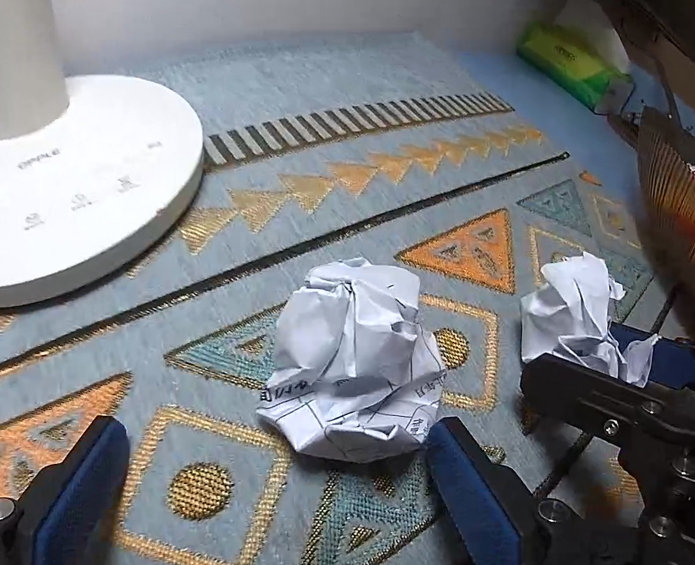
How much distance lies between the paper ball at <353, 363> and the surface at <268, 393>, point to point? 2.6 cm
What's the camera depth reading for the surface at <422, 378>? 11.3 cm
what depth is the surface at <150, 476> at 9.9 cm
What distance separates the surface at <617, 358> from the surface at <284, 460>? 11.7 cm
How much is the distance from the surface at <422, 378> to the surface at <581, 152>? 29.9 cm
In this picture, how far from the camera is the paper ball at <353, 363>? 10.1 cm
Which one's further back, the surface at <581, 152> or the surface at <617, 358>? the surface at <581, 152>
